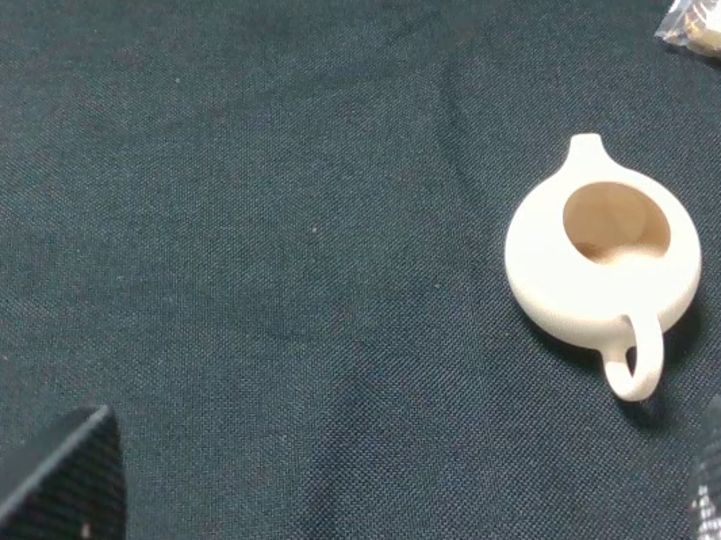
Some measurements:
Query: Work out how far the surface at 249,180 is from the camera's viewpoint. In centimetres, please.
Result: 42.8 cm
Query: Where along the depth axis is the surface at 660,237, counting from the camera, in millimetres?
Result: 366 mm
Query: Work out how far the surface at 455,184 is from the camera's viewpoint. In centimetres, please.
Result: 43.0 cm
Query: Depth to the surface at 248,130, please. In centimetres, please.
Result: 44.6 cm
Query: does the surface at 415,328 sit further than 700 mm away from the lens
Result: No
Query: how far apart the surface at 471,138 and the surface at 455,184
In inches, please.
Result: 1.3 in
